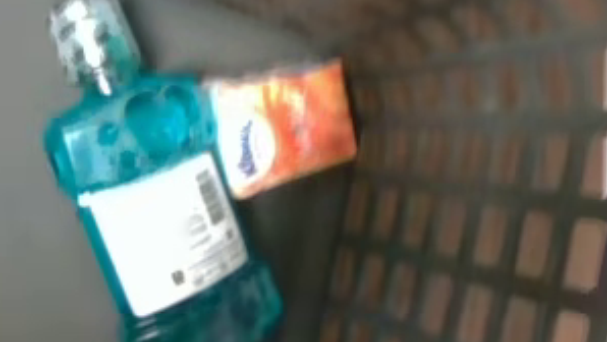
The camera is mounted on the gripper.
Of point column 436, row 263 and point column 516, row 31, the one nearer the lens is point column 516, row 31.
The camera is separated from point column 241, row 31 by 0.34 metres.
The estimated depth of point column 314, row 127 from the camera is 0.34 metres.
In camera coordinates, point column 471, row 328 has a depth of 0.28 metres.
